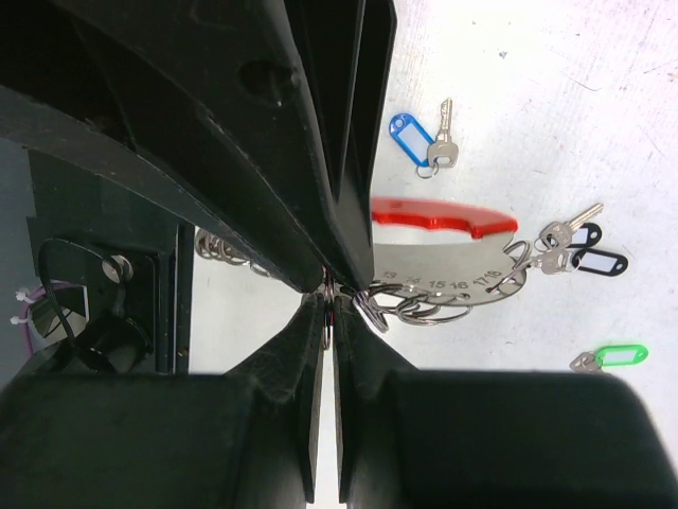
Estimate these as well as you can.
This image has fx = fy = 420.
Prompt: Sweeping your gaze from the left side of the picture, which of the green tag at [627, 354] or the blue-tagged key at [408, 133] would you notice later?
A) the green tag
B) the blue-tagged key
Response: A)

Prompt: Splitting the picture with one vertical line so the green tag at [627, 354] and the blue-tagged key at [408, 133] land on different sides, which side gets the blue-tagged key at [408, 133]: left or right?
A) right
B) left
Response: B)

Prompt: If the picture were flipped upside down, would the green tag at [627, 354] be below the blue-tagged key at [408, 133]?
A) no
B) yes
Response: A)

